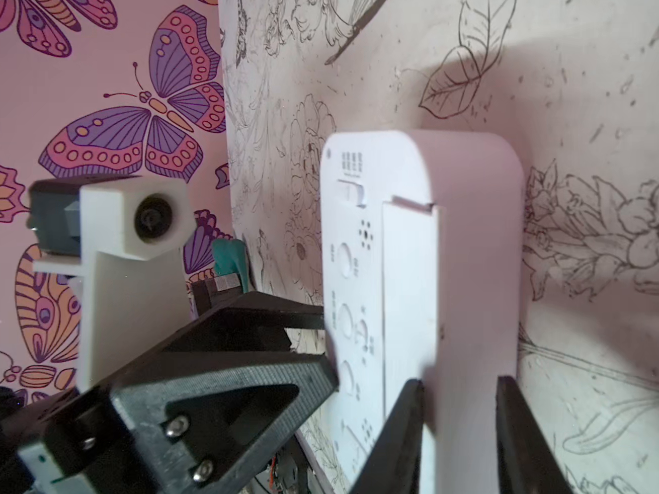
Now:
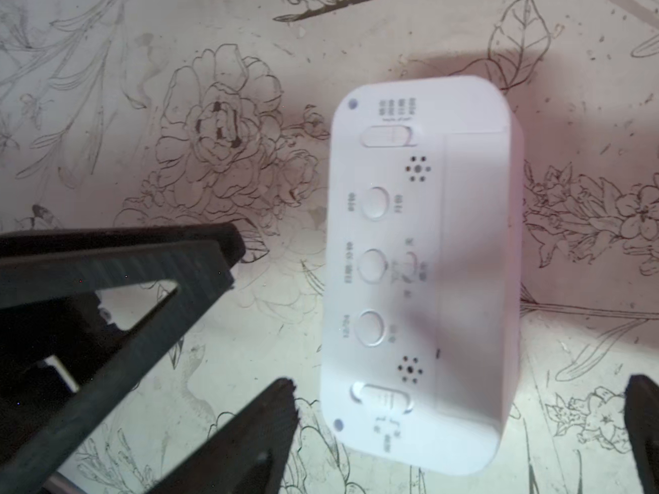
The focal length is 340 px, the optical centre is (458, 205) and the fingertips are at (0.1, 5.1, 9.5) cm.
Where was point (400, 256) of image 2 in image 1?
[358, 321]
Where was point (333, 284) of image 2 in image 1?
[329, 326]
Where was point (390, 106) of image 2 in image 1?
[347, 160]
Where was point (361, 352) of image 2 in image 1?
[345, 397]
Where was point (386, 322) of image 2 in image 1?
[354, 379]
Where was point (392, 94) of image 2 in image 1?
[348, 146]
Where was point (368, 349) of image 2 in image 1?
[347, 396]
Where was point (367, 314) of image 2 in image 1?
[345, 363]
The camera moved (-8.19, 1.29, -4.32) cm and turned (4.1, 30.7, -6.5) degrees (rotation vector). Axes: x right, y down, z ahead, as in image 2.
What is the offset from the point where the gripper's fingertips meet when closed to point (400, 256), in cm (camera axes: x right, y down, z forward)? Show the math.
Same point in image 1: (358, 321)
Lens distortion: small
Corrected for the turn = (358, 321) rotated by (-4.1, -30.7, 6.5) degrees = (58, 376)
Disparity in x = 58 - 400 = -342 px
Pixels from centre = 58 - 458 = -400 px
Depth = (focal length · move right - pixels from centre · move ahead) / disparity = (340 · (-8.19) - (-400) · (-4.32)) / (-342) = (-2784.6 - 1728) / (-342) = -4512.6 / (-342) = 13.2 cm
Right of the camera = (x - centre x) · depth / focal length = (400 - 458) · 13.2 / 340 = -2.3 cm
Down from the camera = (y - centre y) · depth / focal length = (256 - 205) · 13.2 / 340 = 2.0 cm
Offset = (right, down, depth) - fingertips = (-2.3, 2.0, 13.2) - (0.1, 5.1, 9.5) = (-2.4, -3.1, 3.7) cm
Between the fingers? no
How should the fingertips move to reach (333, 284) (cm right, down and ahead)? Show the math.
Same point in image 1: (329, 326)
Lens distortion: small
Corrected for the turn = (329, 326) rotated by (-4.1, -30.7, 6.5) degrees = (-10, 390)
Disparity in x = -10 - 333 = -343 px
Pixels from centre = -10 - 458 = -468 px
Depth = (focal length · move right - pixels from centre · move ahead) / disparity = (340 · (-8.19) - (-468) · (-4.32)) / (-343) = (-2784.6 - 2021.76) / (-343) = -4806.36 / (-343) = 14.0 cm
Right of the camera ≈ -5.1 cm
Down from the camera ≈ 3.1 cm
Offset = (right, down, depth) - fingertips = (-5.1, 3.1, 14.0) - (0.1, 5.1, 9.5) = (-5.2, -2.0, 4.5) cm
Between the fingers? no
